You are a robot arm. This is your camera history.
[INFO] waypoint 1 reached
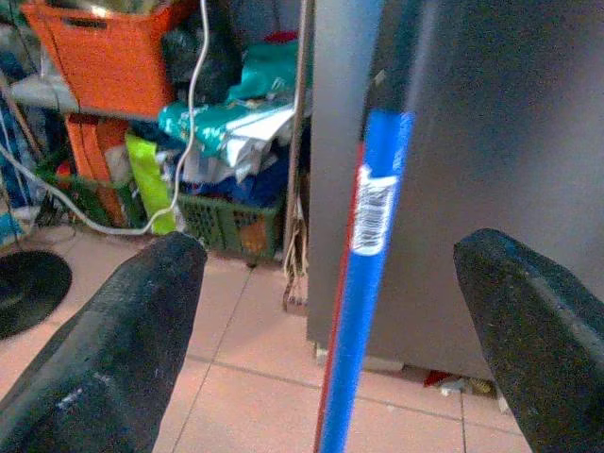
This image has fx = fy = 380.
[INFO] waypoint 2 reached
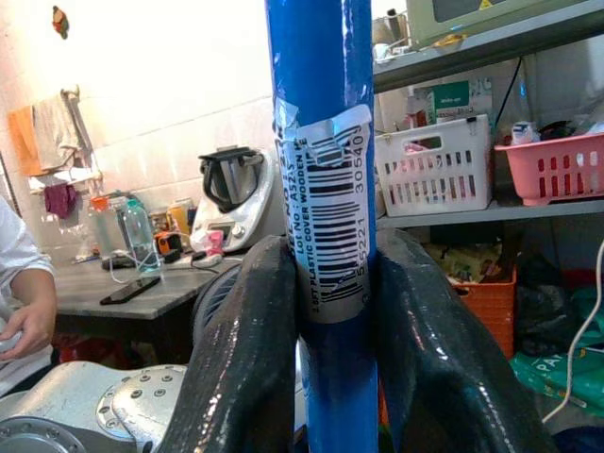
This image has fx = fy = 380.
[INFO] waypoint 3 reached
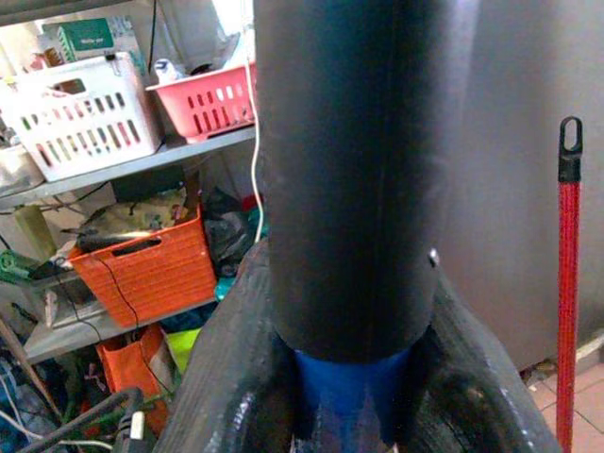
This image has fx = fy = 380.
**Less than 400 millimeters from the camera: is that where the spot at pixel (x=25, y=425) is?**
no

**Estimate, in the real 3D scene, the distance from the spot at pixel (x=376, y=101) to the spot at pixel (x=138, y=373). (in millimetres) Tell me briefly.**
Best guess: 1048 millimeters.

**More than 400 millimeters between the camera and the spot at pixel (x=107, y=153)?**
yes

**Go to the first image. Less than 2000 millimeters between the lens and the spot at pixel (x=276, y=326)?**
yes

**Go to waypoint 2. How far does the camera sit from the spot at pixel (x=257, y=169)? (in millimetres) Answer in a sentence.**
I'd say 1457 millimeters.

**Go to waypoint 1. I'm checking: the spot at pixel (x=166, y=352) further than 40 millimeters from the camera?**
yes

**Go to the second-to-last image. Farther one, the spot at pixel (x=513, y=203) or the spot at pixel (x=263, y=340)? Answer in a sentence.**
The spot at pixel (x=513, y=203) is deeper.

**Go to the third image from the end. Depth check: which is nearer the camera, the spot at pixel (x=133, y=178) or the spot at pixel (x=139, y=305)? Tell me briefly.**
The spot at pixel (x=139, y=305), it seems.

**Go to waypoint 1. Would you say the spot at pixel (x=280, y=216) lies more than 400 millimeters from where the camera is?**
yes

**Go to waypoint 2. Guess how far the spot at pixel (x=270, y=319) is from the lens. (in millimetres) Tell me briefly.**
About 63 millimeters from the camera.

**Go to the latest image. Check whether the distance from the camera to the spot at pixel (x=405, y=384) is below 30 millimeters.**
no

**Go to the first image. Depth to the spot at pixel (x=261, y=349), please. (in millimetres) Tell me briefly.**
Somewhere near 930 millimeters.

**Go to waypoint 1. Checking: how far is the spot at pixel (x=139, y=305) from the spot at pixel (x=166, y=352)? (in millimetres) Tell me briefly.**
14 millimeters or so.

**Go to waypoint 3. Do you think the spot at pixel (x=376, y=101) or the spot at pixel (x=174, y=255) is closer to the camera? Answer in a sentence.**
That would be the spot at pixel (x=376, y=101).

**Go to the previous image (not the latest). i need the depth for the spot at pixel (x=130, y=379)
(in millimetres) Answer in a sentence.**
I'd estimate 217 millimeters.

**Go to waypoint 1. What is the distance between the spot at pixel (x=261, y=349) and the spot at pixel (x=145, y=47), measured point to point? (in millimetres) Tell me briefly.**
Best guess: 707 millimeters.

